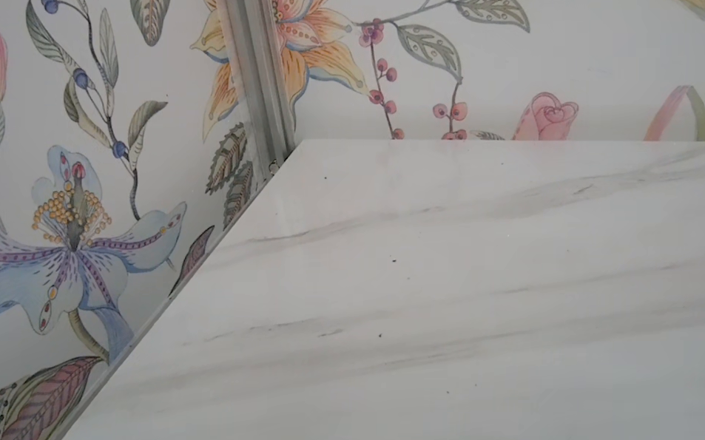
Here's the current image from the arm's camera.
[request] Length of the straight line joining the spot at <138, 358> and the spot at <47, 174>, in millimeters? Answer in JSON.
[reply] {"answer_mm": 127}
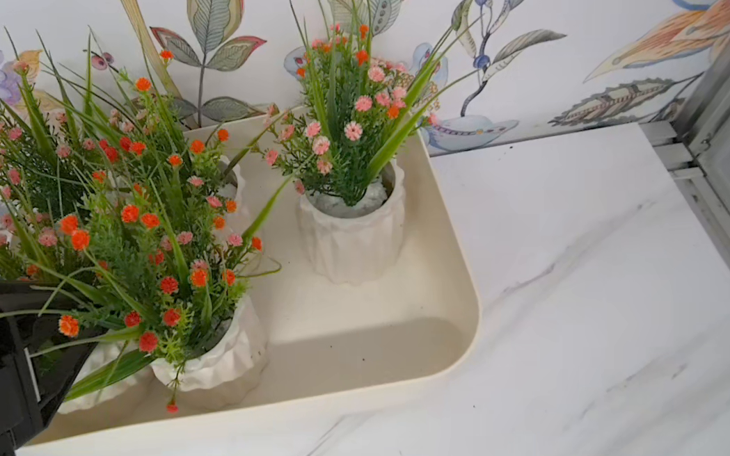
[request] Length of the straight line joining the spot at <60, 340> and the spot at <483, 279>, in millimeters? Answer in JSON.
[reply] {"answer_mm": 330}
